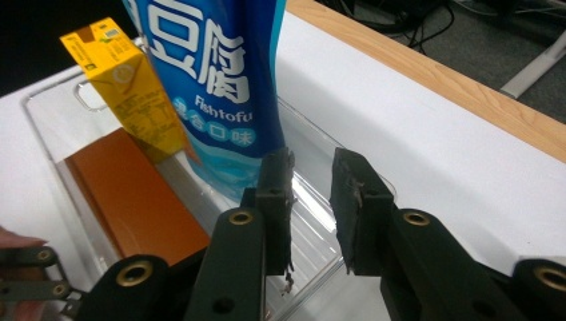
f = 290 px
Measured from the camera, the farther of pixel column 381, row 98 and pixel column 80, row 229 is pixel column 381, row 98.
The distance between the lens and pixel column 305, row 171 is 27.4 cm.
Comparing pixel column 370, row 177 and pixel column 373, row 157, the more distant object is pixel column 373, row 157.
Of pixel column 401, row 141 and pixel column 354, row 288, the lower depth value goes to pixel column 354, row 288.
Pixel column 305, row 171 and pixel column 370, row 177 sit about 19.0 cm from each other.
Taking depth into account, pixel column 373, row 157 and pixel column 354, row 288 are 12.3 cm apart.
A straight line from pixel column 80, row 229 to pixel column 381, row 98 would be 32.2 cm long.
